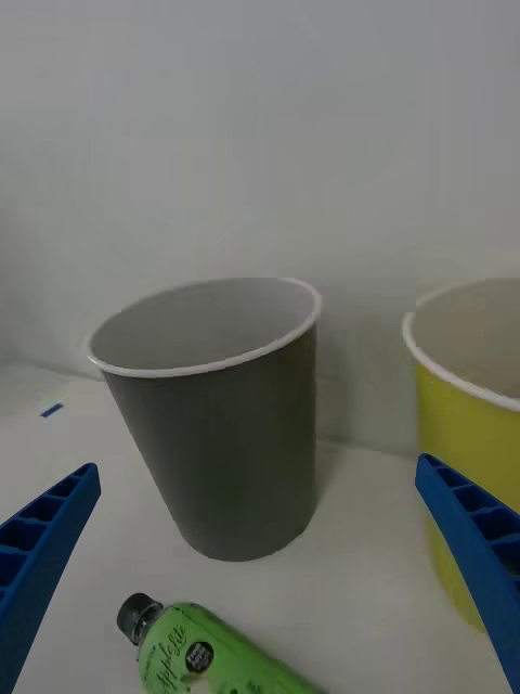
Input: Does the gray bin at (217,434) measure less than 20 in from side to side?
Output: Yes.
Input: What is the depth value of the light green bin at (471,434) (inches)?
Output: 9.3 in.
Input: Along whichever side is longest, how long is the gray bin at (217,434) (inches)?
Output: 10.9 in.
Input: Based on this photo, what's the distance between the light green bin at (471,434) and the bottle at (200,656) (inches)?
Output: 8.8 in.
